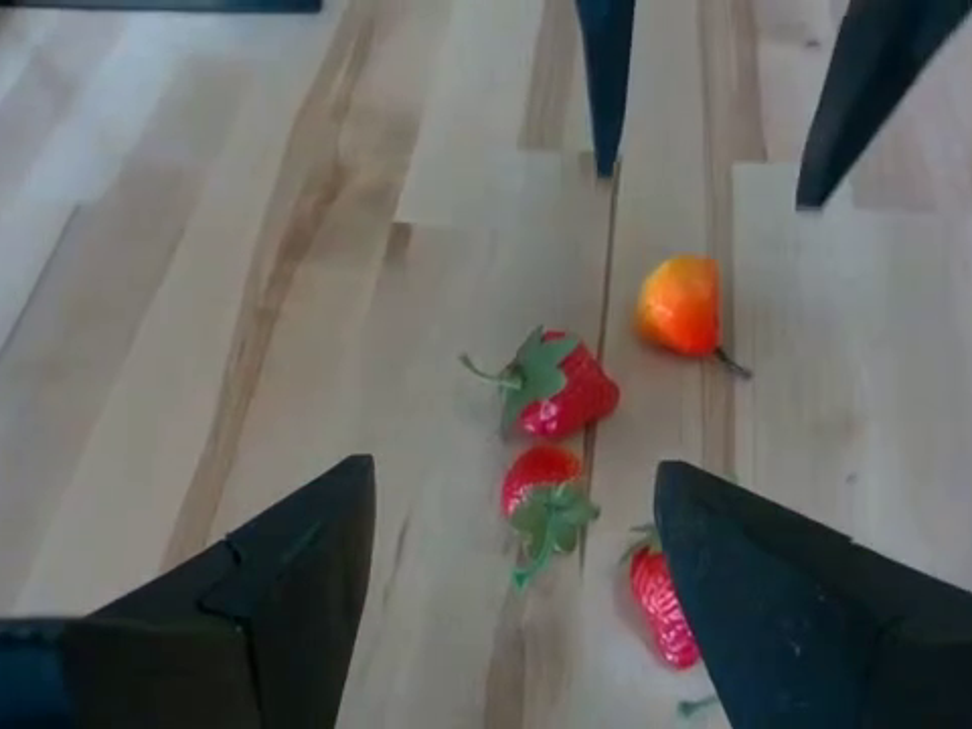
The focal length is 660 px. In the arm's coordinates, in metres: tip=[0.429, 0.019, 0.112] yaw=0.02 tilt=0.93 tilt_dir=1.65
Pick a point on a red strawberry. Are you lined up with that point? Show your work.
Red strawberry: at (557, 385)
Spot straight below the gripper: (521, 617)
Error right in the image ~ 0.013 m
Error up in the image ~ 0.057 m
Image right, in the arm's axes = (cos(yaw), sin(yaw)) = (cos(0.02), sin(0.02)) = (1.000, 0.020)
Image up, in the arm's axes = (-sin(yaw), cos(yaw)) = (-0.020, 1.000)
Move = error right * image right + error up * image up = 0.013 * (1.000, 0.020) + 0.057 * (-0.020, 1.000) = (0.012, 0.057) m
Goal = tip + move = (0.429, 0.019) + (0.012, 0.057) = (0.441, 0.076) m
Length of the move = sqrt(0.012**2 + 0.057**2) = 0.058 m
Lined up (within 0.02 m)? 0.058 >= 0.02, so no
